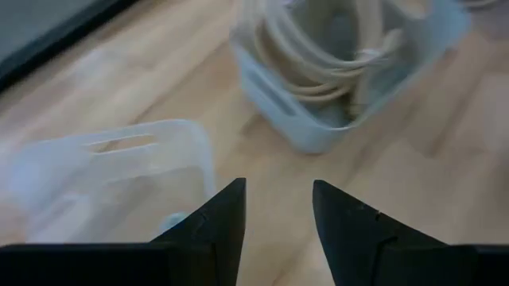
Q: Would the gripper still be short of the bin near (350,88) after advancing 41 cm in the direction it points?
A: No
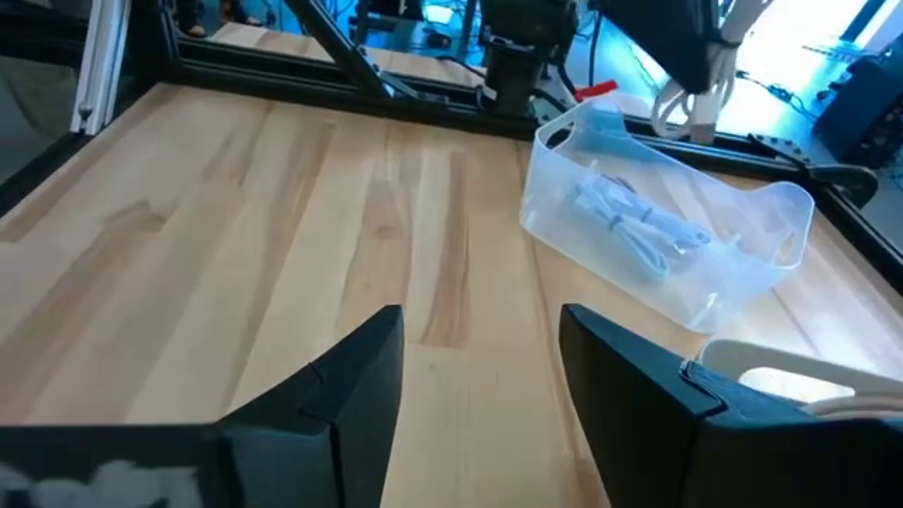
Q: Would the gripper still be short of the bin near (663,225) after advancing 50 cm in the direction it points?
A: No
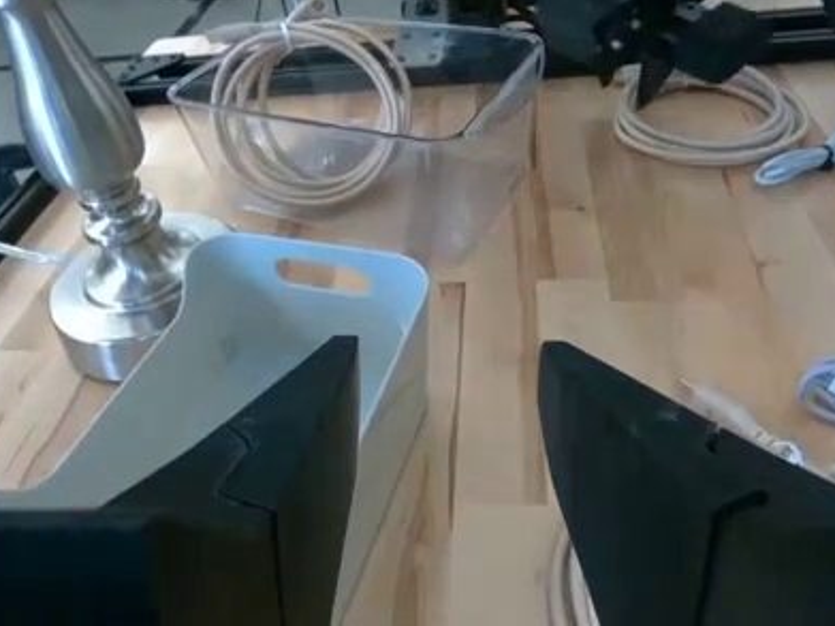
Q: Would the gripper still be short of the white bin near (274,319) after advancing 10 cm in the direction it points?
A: Yes
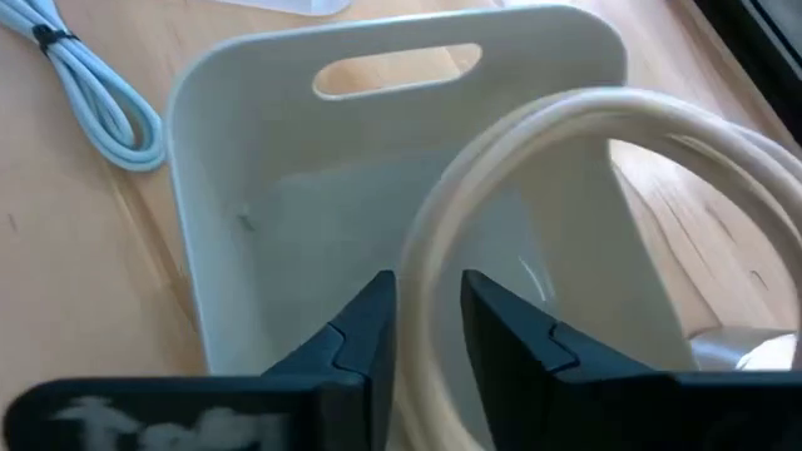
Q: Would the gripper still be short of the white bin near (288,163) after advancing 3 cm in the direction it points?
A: Yes
